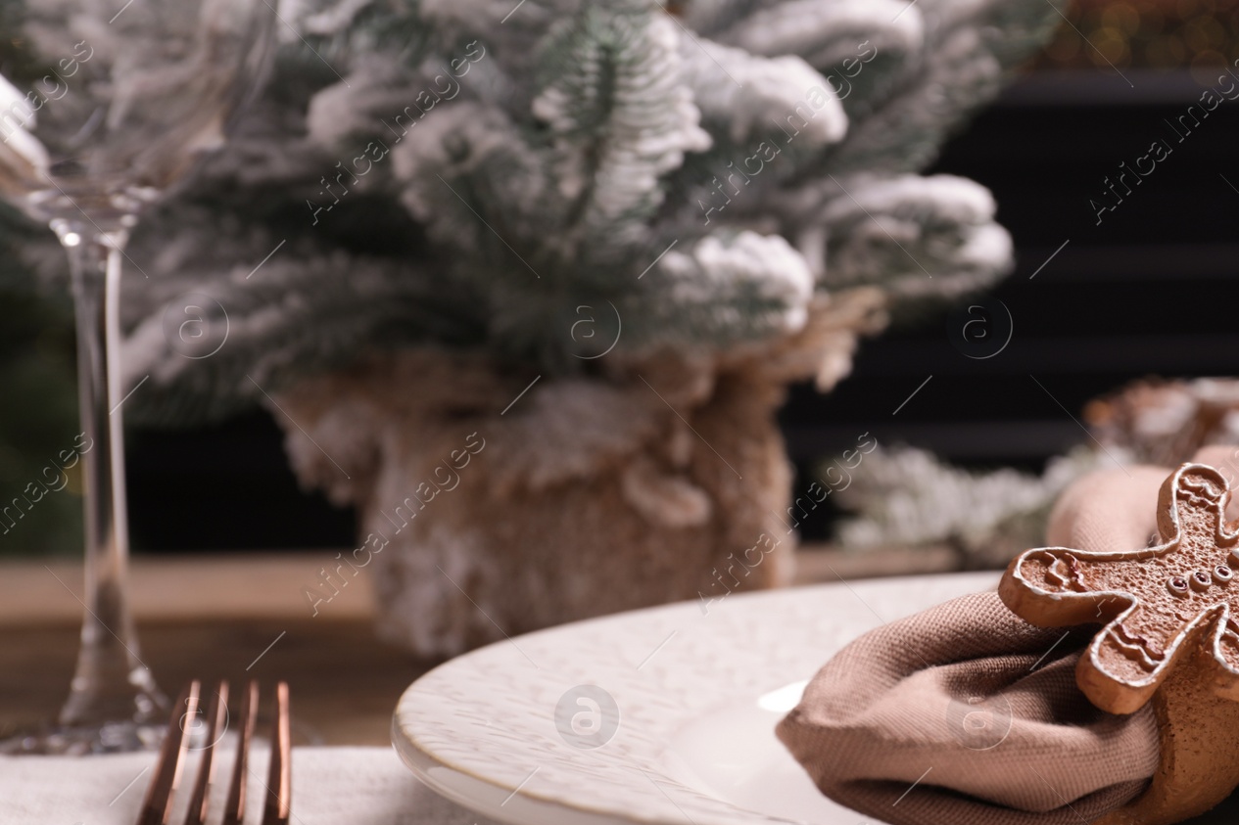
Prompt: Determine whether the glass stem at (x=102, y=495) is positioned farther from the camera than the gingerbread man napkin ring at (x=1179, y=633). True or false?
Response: True.

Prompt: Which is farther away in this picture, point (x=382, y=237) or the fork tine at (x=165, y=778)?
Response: Point (x=382, y=237), by depth.

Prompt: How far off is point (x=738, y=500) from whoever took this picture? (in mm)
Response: Close to 432 mm.

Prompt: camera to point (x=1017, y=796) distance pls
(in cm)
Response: Looks like 24.6 cm.

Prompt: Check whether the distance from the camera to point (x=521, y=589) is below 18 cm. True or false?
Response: False.

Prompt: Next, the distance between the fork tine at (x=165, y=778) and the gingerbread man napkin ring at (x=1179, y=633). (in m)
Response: Roughly 0.152 m.

